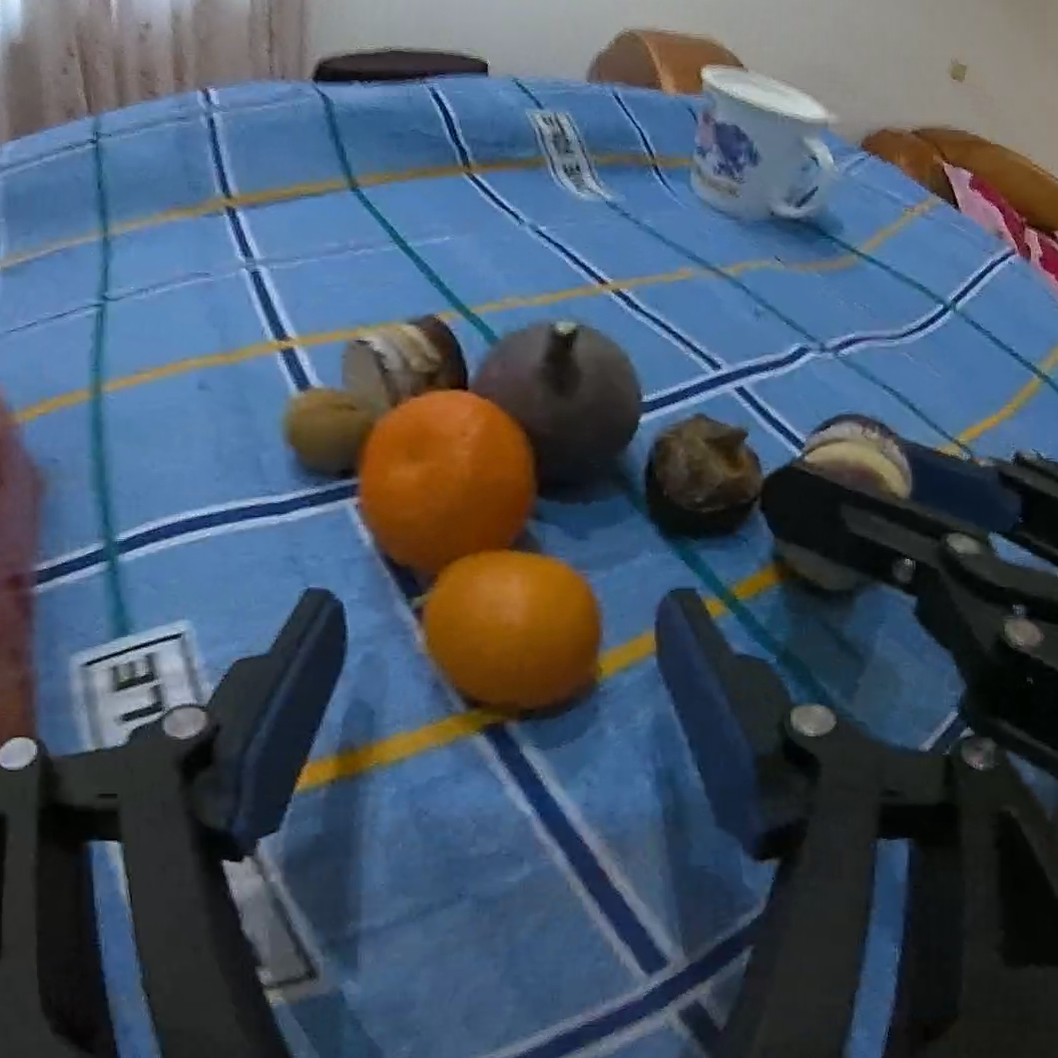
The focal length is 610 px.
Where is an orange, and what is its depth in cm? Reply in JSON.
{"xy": [448, 467], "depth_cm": 14.3}
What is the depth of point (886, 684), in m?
0.14
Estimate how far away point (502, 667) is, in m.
0.12
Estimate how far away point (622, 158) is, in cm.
41.9
